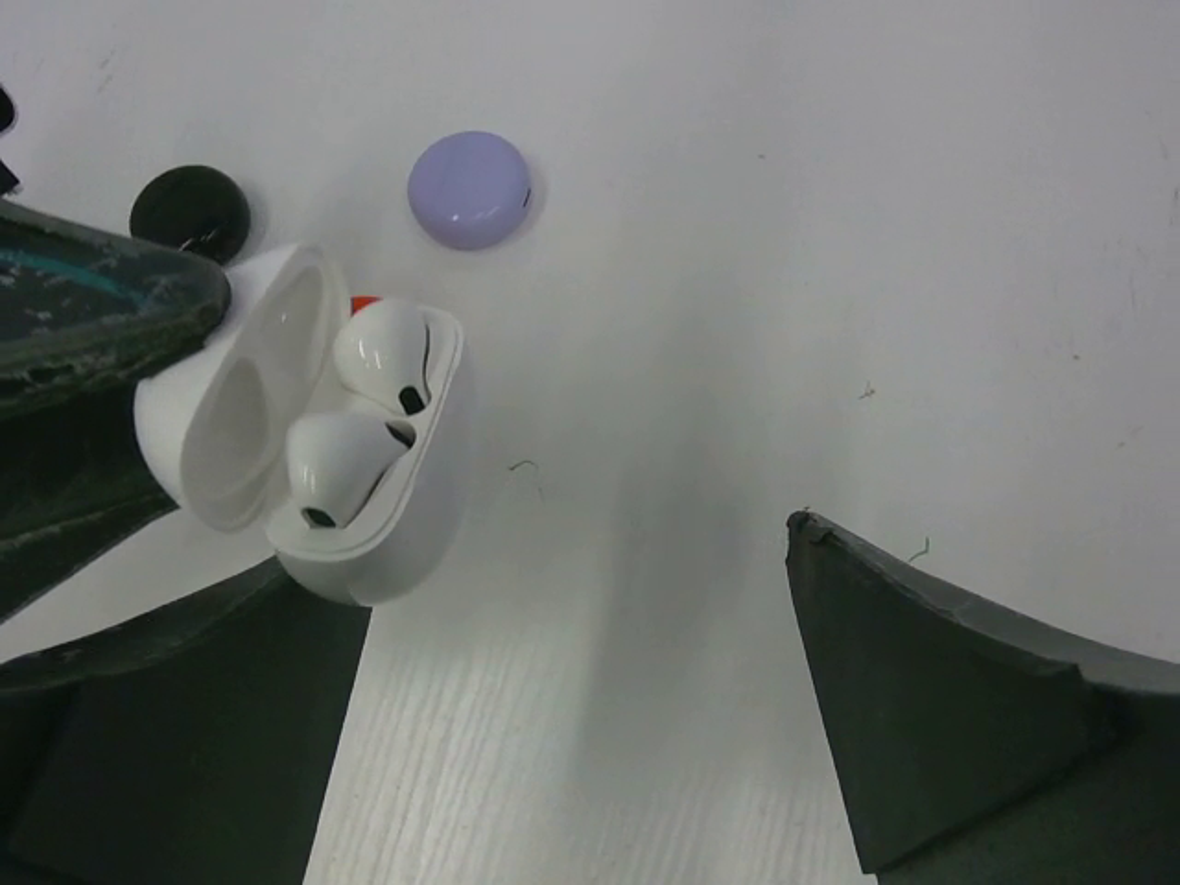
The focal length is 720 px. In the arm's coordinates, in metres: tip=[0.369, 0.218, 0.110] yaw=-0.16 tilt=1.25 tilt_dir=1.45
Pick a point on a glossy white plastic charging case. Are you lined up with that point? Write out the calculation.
Glossy white plastic charging case: pixel (428, 507)
Spot straight below the gripper: (622, 596)
Gap right in the picture ~ -0.014 m
Gap up in the picture ~ -0.009 m, after correcting for the viewing angle (in raw pixels, the point is above the landing spot)
Picture right, in the arm's axes = (cos(yaw), sin(yaw)) = (cos(-0.16), sin(-0.16)) = (0.987, -0.159)
Picture up, in the arm's axes = (-sin(yaw), cos(yaw)) = (0.159, 0.987)
Move = gap right * picture right + gap up * picture up = -0.014 * (0.987, -0.159) + (-0.009) * (0.159, 0.987) = (-0.015, -0.007) m
New position = tip + move = (0.369, 0.218) + (-0.015, -0.007) = (0.354, 0.211) m
Distance to move = sqrt((-0.015)**2 + (-0.007)**2) = 0.017 m
Lined up (within 0.02 m)? 0.017 < 0.02, so yes
